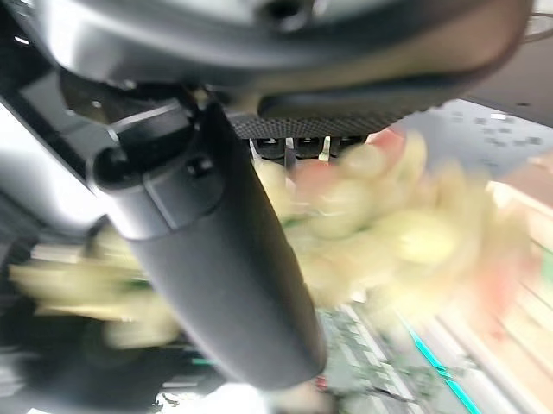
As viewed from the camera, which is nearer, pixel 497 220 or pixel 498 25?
pixel 498 25

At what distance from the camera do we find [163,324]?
0.107 meters

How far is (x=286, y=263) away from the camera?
6.4 centimetres

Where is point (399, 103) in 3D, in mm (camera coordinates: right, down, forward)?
(25, -22, 52)

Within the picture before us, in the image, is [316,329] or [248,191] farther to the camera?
[316,329]

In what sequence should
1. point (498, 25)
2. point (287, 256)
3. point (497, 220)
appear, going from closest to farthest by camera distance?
point (498, 25) < point (287, 256) < point (497, 220)

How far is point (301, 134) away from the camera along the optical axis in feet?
0.294

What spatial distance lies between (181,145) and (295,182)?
0.070 meters

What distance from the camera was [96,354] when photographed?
0.120m

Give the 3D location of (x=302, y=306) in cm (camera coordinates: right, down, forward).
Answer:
(0.8, 2.5, 6.9)

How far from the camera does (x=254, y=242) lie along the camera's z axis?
0.055 metres

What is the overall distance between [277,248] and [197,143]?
0.095 feet

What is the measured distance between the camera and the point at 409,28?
37 mm

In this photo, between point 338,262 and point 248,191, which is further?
point 338,262

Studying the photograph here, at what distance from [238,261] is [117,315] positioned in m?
0.089

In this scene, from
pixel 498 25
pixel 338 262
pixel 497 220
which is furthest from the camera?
pixel 497 220

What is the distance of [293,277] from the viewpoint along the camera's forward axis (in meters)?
0.066

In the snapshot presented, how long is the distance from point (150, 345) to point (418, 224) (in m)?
0.130

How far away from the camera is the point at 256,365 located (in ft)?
0.226

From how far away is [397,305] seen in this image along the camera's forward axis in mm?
117

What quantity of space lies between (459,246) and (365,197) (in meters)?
0.056

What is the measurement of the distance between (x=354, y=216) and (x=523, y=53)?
64.0 centimetres

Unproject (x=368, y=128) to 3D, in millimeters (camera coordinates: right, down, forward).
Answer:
(31, -28, 84)
